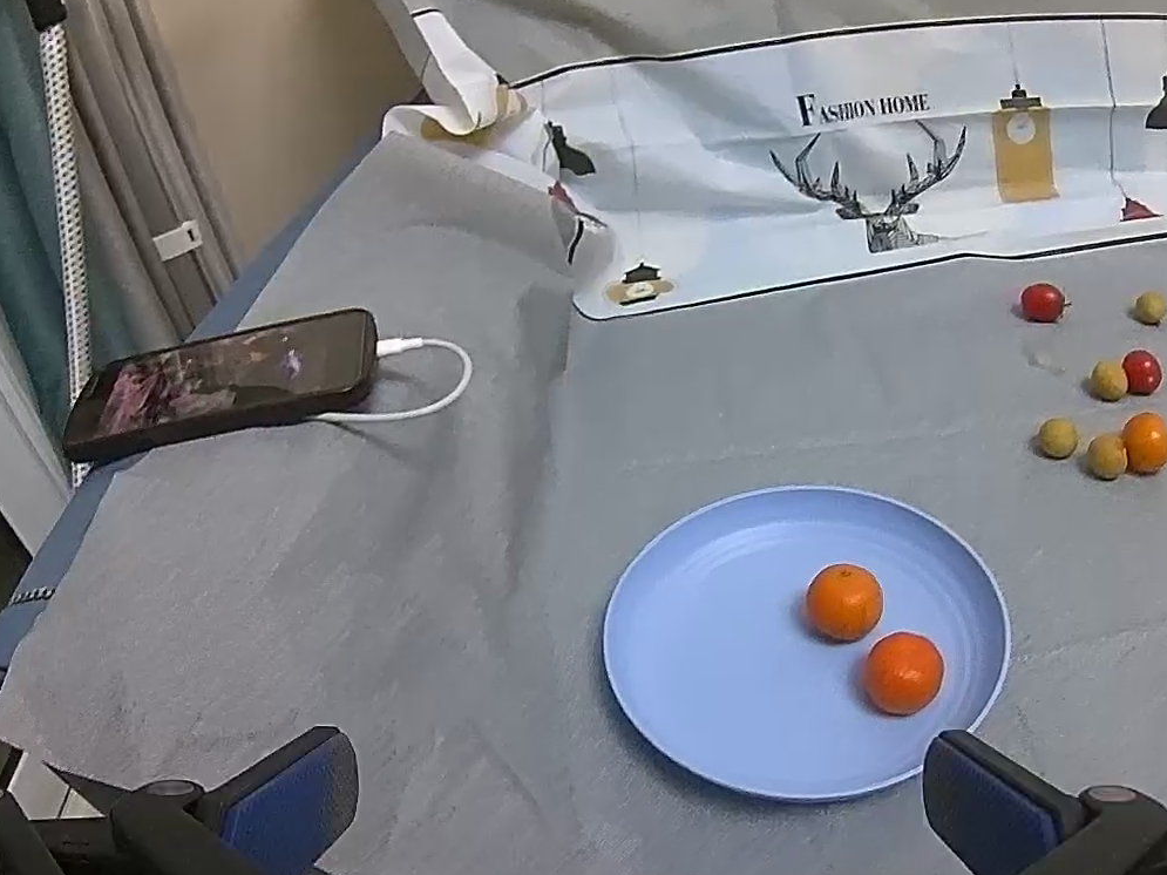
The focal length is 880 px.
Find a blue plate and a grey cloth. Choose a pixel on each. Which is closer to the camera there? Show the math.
Blue plate: at (719, 671), depth: about 42.1 cm
Grey cloth: at (407, 585), depth: about 36.8 cm
Depths: 36.8 < 42.1
Closer to the camera: grey cloth
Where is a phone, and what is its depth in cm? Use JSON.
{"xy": [276, 374], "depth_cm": 38.2}
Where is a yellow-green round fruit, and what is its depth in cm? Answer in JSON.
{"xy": [1058, 438], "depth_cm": 50.6}
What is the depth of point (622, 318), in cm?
70.2
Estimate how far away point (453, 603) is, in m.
0.39
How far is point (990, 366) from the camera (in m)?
0.59
